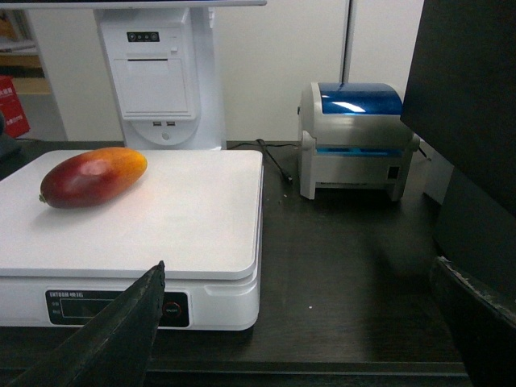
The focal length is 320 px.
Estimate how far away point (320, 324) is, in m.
0.351
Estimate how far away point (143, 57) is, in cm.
50.5
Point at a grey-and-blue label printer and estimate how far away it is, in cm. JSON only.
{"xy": [355, 138], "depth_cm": 51.5}
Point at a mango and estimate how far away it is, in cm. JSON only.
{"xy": [93, 176], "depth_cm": 35.3}
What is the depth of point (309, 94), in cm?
55.7
